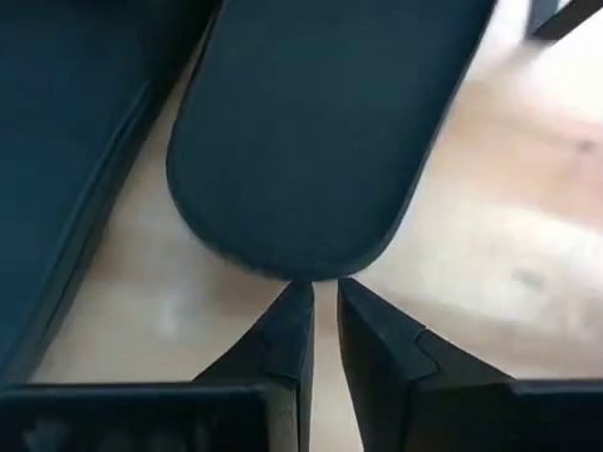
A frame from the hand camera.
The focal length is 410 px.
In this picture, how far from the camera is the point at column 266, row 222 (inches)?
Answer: 4.7
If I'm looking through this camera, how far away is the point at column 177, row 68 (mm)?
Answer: 134
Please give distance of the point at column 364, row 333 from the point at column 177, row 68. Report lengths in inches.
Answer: 4.1
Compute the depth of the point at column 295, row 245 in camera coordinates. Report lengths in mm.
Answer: 120
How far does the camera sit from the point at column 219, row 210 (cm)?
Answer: 11.8
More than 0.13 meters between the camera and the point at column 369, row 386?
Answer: No
